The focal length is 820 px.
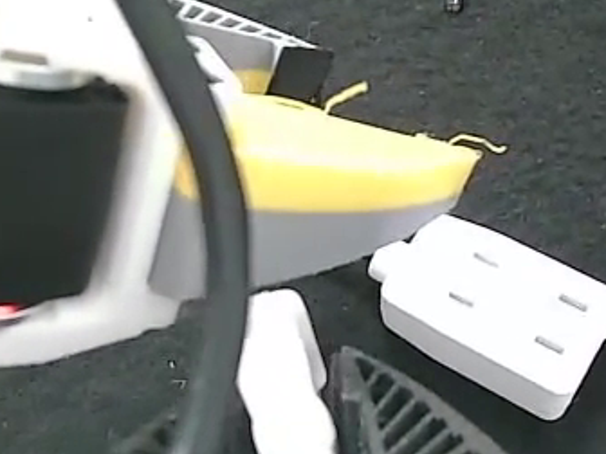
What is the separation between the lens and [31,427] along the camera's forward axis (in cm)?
19.7

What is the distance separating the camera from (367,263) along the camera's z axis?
0.684ft

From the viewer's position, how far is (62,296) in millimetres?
108

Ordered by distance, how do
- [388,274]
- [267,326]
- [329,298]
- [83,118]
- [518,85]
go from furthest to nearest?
[518,85], [329,298], [388,274], [267,326], [83,118]

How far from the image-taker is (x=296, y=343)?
11.8 cm

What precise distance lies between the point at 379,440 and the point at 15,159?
55 mm

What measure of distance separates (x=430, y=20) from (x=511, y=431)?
0.13 metres

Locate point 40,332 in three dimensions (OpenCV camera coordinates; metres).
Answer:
(-0.034, 0.014, 0.108)

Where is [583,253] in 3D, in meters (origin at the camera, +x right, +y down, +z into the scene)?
(0.070, 0.006, 0.200)

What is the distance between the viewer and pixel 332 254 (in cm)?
11.7

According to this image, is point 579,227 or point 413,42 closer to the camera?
point 579,227

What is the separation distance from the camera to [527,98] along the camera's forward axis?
0.760ft

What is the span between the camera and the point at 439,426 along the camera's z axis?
0.10 metres

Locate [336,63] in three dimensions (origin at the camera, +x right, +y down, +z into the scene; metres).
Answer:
(0.010, -0.049, 0.250)

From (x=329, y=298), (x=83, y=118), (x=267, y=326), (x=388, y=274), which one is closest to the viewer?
(x=83, y=118)

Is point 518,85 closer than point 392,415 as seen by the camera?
No

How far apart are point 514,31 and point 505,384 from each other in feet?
0.40

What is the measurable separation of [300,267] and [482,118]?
0.13 m

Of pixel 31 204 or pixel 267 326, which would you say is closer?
pixel 31 204

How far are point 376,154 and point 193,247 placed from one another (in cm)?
3.0

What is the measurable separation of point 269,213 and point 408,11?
167mm

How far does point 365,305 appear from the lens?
0.20 meters

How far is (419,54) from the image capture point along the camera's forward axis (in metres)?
0.25
